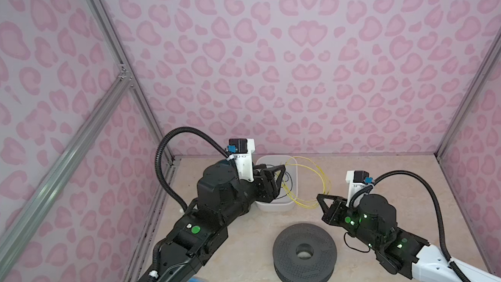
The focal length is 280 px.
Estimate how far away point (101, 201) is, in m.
0.849
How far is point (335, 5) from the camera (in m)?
0.834
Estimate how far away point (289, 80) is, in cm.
100.5
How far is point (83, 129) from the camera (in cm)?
75.1
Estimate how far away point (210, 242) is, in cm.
49.0
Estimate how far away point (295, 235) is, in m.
0.916
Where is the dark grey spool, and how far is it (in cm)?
(313, 273), 83.3 cm
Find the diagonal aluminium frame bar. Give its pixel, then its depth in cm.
(108, 97), 84.7 cm
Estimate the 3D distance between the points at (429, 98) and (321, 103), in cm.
40.2
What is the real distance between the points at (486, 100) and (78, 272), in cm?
137.7
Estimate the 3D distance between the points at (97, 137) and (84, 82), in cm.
15.8
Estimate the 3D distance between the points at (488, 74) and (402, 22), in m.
0.355
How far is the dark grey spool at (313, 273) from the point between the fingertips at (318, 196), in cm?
24.3
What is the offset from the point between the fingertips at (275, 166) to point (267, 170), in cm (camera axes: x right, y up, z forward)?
-1.0, -1.3, -8.9
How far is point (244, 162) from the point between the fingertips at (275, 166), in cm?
10.9
